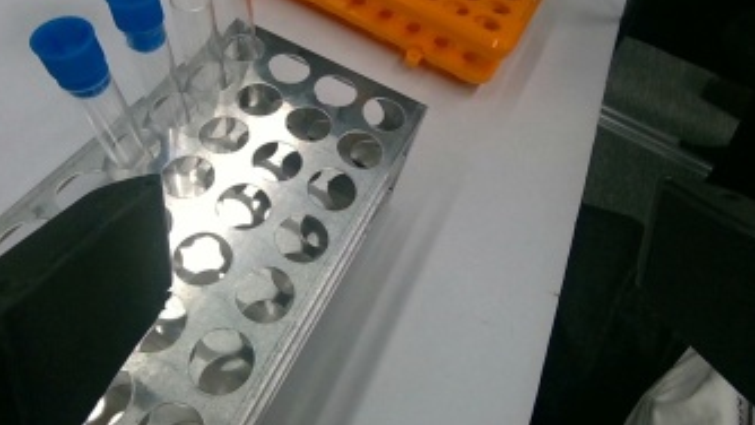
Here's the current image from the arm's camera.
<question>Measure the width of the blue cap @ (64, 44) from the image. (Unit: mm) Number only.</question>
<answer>15</answer>
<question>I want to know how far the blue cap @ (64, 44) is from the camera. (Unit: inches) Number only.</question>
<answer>5.3</answer>
